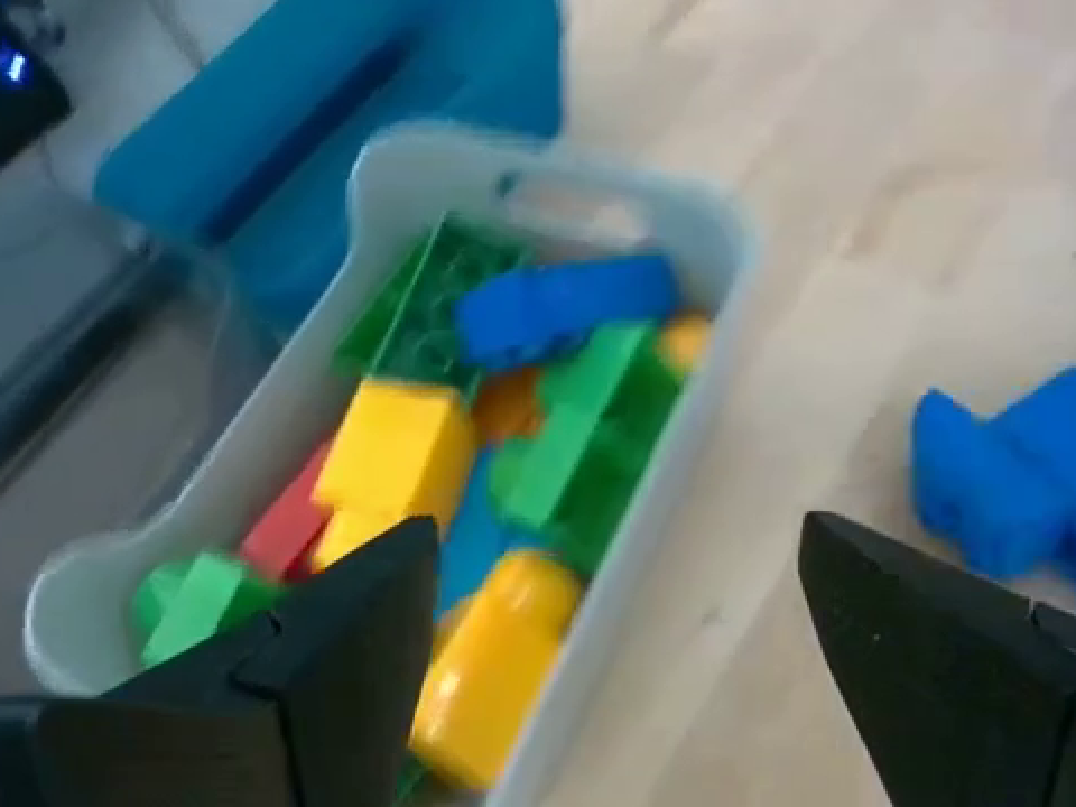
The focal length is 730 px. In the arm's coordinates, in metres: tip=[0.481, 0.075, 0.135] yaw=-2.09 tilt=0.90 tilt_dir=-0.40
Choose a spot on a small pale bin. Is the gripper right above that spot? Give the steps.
Small pale bin: pixel (722, 225)
Where the gripper would land: (645, 694)
Error right in the picture ≈ 0.032 m
Error up in the picture ≈ 0.108 m
Picture right, in the arm's axes = (cos(yaw), sin(yaw)) = (cos(-2.09), sin(-2.09)) = (-0.496, -0.868)
Picture up, in the arm's axes = (-sin(yaw), cos(yaw)) = (0.868, -0.496)
Move = error right × picture right + error up × picture up = 0.032 × (-0.496, -0.868) + 0.108 × (0.868, -0.496) = (0.078, -0.081) m
New position = tip + move = (0.481, 0.075) + (0.078, -0.081) = (0.559, -0.006) m
Length of the move = √(0.078² + (-0.081)²) = 0.112 m
Lined up (within 0.02 m)? 0.112 ≥ 0.02, so no
